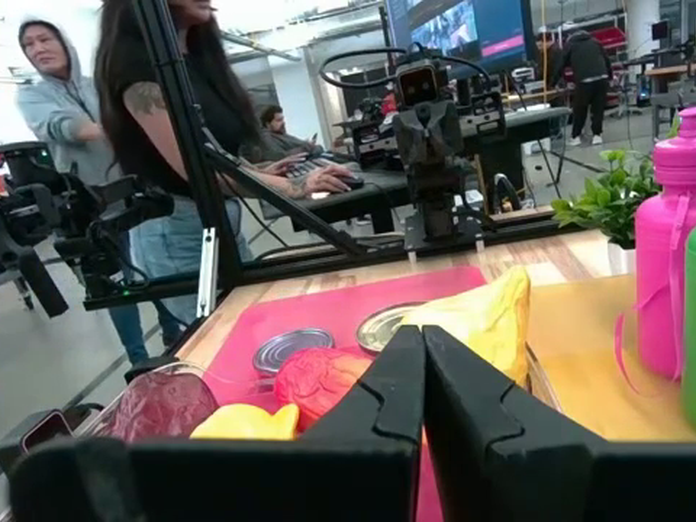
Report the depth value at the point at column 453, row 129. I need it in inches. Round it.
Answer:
22
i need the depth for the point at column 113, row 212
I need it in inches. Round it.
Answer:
35
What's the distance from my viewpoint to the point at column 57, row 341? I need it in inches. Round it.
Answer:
116
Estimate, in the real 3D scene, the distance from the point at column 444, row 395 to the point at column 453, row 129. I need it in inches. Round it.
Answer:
21
